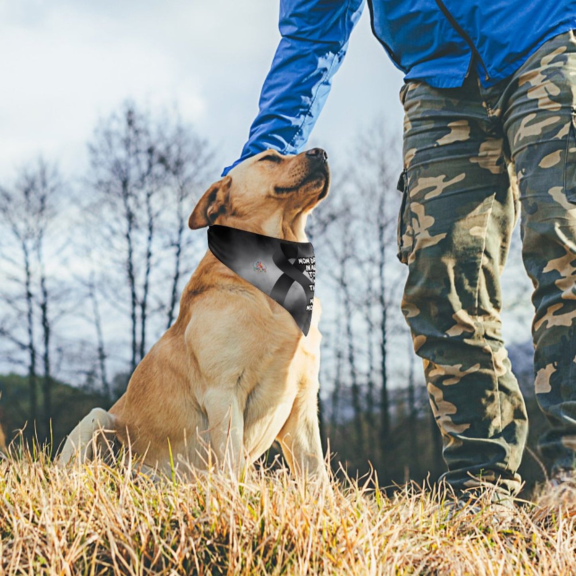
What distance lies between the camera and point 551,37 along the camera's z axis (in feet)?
8.24

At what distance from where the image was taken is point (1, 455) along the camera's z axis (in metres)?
2.54

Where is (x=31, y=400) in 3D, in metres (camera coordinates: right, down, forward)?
(-7.00, 3.08, 17.17)

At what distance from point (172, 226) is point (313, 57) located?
1287 cm

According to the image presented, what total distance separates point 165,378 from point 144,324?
12.7 m

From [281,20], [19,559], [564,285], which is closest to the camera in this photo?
[19,559]

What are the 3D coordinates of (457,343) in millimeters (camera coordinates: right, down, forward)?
(741, 243, 2762)

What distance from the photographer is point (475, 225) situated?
2766 mm

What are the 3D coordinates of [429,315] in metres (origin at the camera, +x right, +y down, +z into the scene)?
(0.64, 0.13, 2.84)

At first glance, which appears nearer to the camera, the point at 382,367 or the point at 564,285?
the point at 564,285

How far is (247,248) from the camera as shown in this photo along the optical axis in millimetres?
3092

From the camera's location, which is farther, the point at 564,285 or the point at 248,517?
the point at 564,285

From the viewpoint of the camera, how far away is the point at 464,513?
2162mm

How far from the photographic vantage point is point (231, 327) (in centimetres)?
294

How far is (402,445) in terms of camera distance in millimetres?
20281

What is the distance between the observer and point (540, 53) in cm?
251

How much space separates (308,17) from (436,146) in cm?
111

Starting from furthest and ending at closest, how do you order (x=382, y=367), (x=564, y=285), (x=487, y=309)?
(x=382, y=367)
(x=487, y=309)
(x=564, y=285)

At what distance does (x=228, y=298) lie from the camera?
3.02m

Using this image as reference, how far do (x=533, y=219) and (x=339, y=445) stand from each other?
708 inches

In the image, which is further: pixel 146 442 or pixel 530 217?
pixel 146 442

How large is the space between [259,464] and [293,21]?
2.34 metres

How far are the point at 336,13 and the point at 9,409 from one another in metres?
17.2
